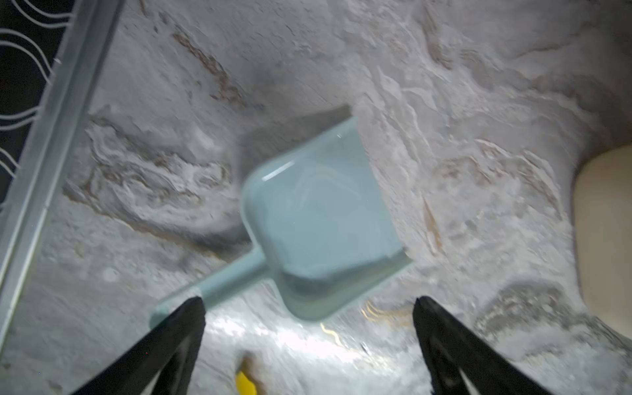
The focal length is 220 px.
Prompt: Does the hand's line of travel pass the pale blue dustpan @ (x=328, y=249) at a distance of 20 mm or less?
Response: no

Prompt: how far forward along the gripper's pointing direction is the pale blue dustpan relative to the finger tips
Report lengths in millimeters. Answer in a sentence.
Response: The axial distance from the jaws to the pale blue dustpan is 86 mm.

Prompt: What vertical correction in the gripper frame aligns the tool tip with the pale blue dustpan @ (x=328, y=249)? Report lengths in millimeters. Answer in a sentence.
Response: The gripper's vertical error to the pale blue dustpan @ (x=328, y=249), expressed in its own frame, is 43 mm down.

